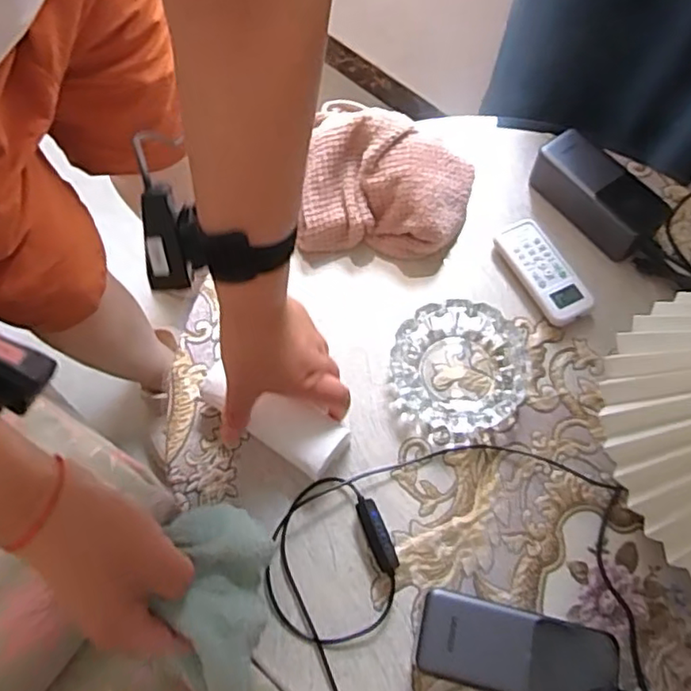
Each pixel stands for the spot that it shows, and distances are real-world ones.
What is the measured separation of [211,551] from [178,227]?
205 millimetres

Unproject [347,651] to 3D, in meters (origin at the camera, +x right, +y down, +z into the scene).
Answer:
(0.001, 0.225, 0.475)

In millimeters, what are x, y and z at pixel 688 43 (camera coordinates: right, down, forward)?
(387, -341, 671)

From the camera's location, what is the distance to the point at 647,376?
1.280ft

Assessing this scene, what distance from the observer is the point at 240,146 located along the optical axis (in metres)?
0.316

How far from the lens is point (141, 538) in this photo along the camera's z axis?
327mm

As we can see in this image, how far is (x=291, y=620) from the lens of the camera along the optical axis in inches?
19.04

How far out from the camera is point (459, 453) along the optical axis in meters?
0.529

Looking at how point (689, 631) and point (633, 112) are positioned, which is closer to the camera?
point (689, 631)

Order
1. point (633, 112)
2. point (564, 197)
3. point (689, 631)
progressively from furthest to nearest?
point (633, 112) > point (564, 197) > point (689, 631)

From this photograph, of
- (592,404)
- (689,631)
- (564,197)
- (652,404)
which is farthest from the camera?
(564,197)

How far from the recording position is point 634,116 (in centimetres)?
76.7

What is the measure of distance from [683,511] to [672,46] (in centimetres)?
58.1

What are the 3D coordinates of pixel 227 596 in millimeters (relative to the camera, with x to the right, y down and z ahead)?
(-73, 154, 395)

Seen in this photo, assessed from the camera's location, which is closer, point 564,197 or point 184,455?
point 184,455

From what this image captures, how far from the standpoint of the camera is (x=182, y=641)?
0.363m

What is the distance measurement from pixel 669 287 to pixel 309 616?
43.6cm

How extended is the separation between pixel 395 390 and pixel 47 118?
36.7 cm

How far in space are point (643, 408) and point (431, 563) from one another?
211 millimetres

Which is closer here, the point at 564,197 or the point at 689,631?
the point at 689,631

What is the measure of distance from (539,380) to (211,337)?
30.1cm

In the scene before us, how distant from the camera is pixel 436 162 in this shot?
0.578m

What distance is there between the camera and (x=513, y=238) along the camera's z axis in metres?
0.595
